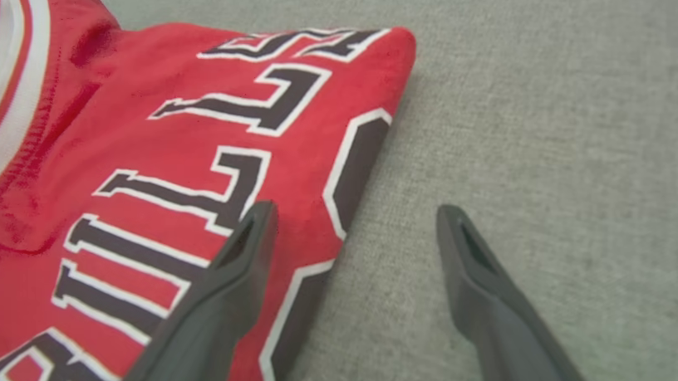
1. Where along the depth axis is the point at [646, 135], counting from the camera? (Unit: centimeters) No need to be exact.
11 cm
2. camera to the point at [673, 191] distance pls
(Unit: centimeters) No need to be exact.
10 cm
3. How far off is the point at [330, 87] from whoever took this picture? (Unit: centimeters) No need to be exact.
12 cm
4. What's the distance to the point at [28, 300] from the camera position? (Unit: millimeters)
125 mm
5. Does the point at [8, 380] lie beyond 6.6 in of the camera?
no
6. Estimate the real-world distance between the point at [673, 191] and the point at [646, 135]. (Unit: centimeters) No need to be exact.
2 cm
